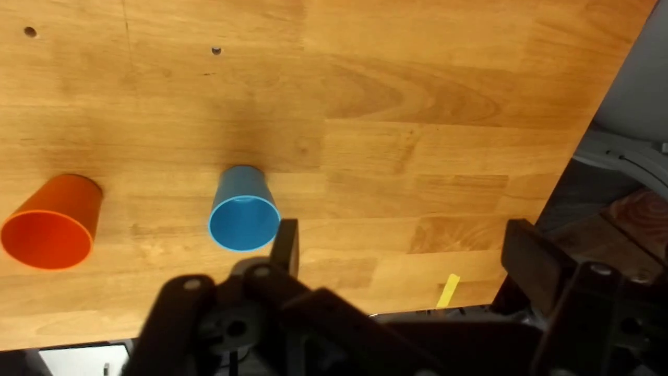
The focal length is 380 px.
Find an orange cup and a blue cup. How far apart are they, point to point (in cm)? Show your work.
Orange cup: pixel (47, 233), depth ≈ 41.1 cm
Blue cup: pixel (244, 218), depth ≈ 47.1 cm
Gap across the image ≈ 19.7 cm
Depth gap = 47.1 - 41.1 = 6.0 cm
Total distance = sqrt(gap across the image^2 + depth gap^2) = sqrt(19.7^2 + 6.0^2) = 20.6 cm
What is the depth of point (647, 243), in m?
1.664
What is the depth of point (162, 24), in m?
0.365
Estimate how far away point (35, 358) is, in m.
0.987
